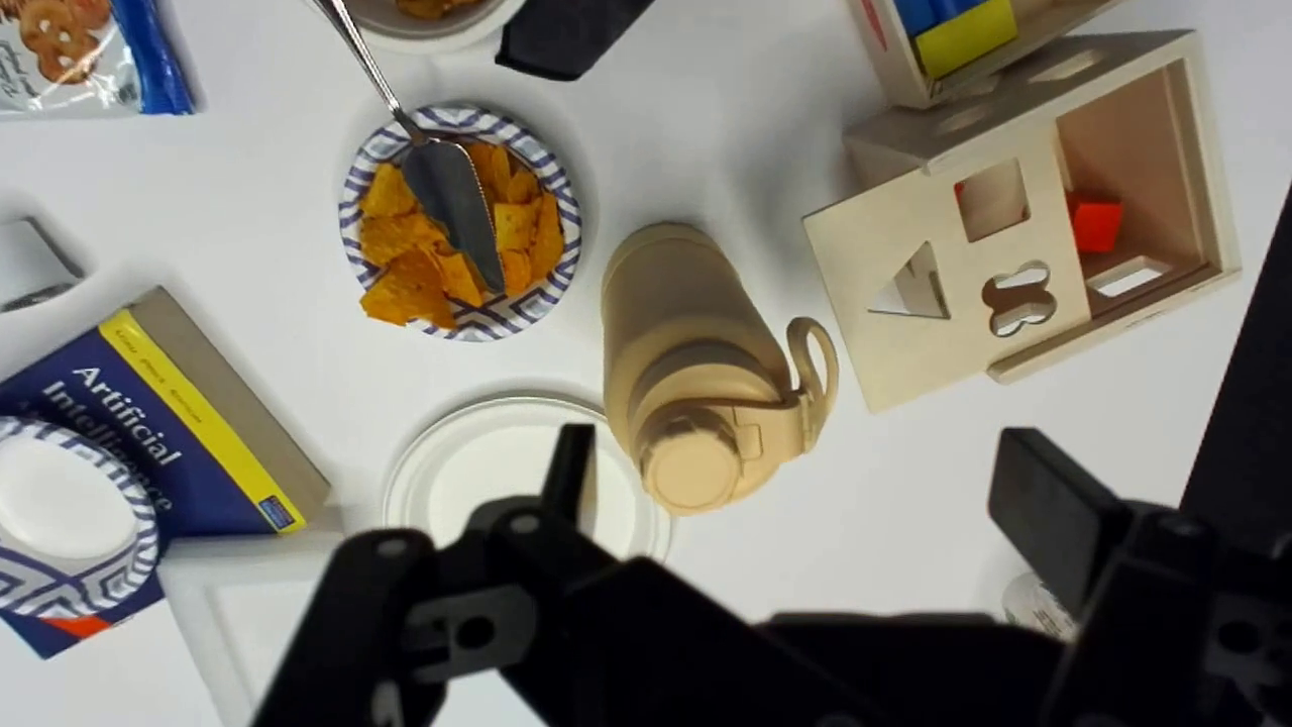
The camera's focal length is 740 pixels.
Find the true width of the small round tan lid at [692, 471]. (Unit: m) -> 0.038 m
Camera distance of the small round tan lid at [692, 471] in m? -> 0.291 m
